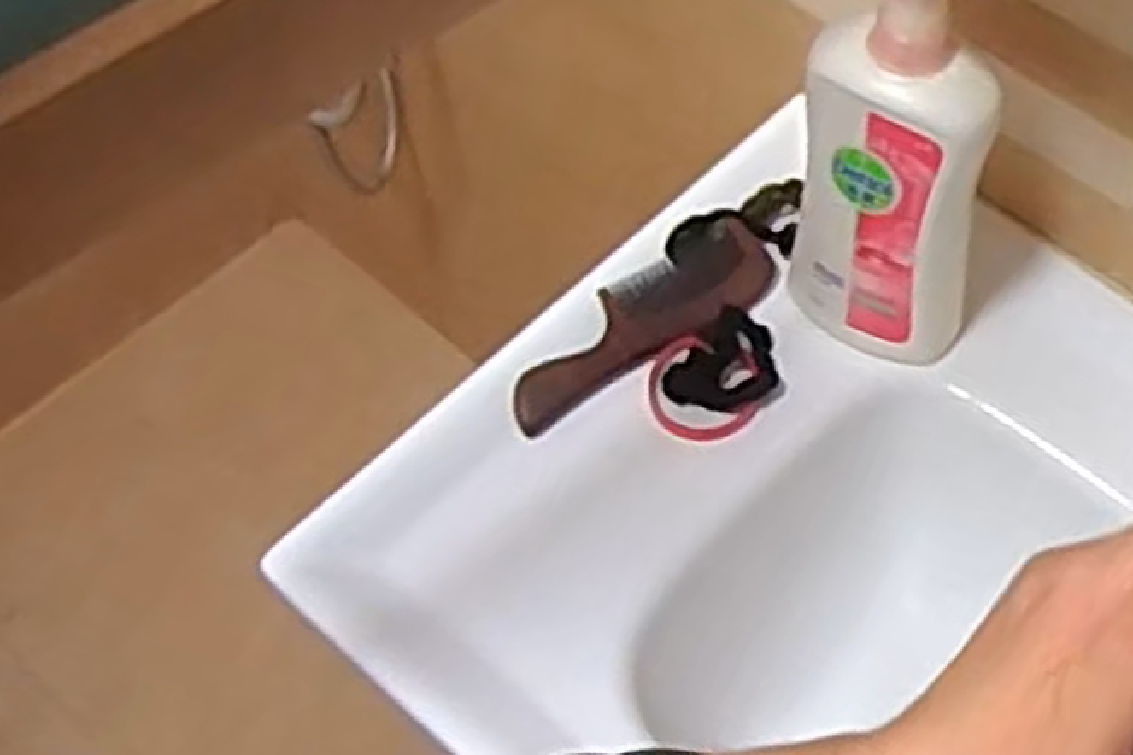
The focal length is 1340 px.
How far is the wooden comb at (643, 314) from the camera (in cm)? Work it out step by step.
Edges: (510, 401), (767, 244)
Real span ≈ 18.2 cm
Span in pixels = √((767 − 510)² + (401 − 244)²) = 301 px
Distance from the camera = focal length × real span ÷ span in pixels = 1340 × 18.2 ÷ 301 = 81.0 cm
